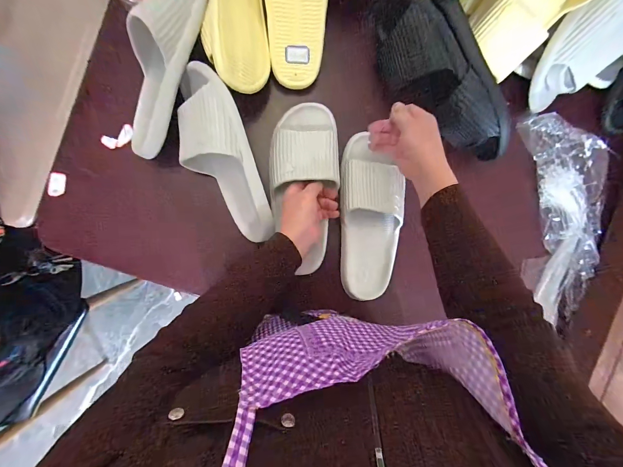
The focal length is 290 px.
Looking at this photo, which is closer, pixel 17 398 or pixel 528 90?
pixel 528 90

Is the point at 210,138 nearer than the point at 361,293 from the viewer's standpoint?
Yes

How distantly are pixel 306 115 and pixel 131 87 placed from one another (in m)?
0.289

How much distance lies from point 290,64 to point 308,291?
0.373 meters

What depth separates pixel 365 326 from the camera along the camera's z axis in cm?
30.5

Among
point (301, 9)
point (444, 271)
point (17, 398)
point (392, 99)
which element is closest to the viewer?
point (444, 271)

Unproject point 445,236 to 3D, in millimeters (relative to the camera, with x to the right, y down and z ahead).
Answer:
(174, 4, 369)

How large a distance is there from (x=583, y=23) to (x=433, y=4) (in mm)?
240

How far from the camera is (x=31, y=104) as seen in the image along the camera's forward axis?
447mm

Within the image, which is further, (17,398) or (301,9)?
(17,398)

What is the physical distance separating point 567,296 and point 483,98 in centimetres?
42.6

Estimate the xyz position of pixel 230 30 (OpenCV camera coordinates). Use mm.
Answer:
(-116, -289, 407)

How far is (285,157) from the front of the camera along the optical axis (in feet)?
1.487

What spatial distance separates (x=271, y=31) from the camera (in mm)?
445

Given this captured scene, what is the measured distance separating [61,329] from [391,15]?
1056 mm

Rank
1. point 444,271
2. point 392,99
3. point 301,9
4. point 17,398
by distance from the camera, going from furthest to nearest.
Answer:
point 17,398
point 392,99
point 301,9
point 444,271

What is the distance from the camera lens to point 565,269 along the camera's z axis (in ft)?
1.765

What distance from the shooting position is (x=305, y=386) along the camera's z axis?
190mm

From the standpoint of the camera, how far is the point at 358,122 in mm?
515

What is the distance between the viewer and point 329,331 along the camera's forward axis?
0.895 ft

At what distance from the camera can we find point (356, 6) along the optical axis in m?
0.441

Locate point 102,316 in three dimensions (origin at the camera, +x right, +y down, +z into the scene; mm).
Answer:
(-888, 354, 1214)

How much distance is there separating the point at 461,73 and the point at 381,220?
245 millimetres
